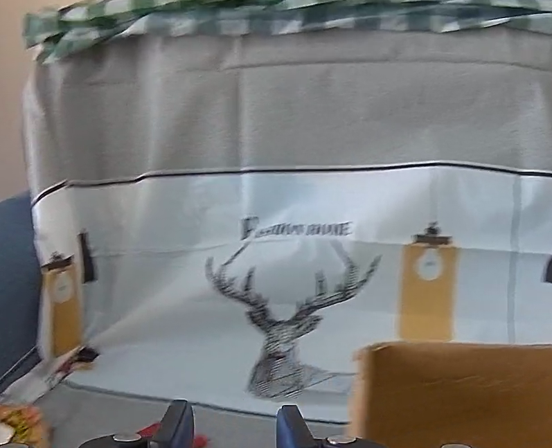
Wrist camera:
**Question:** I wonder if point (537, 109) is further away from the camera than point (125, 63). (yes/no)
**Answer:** no

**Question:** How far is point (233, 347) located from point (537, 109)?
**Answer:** 43.7 cm

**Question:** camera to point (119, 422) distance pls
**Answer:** 43.2 cm

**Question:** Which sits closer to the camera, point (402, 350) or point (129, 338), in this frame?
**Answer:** point (402, 350)

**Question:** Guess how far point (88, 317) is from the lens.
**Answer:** 58.9 cm

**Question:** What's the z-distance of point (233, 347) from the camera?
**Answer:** 54.6 cm

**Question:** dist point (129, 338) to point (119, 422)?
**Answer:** 14.8 cm

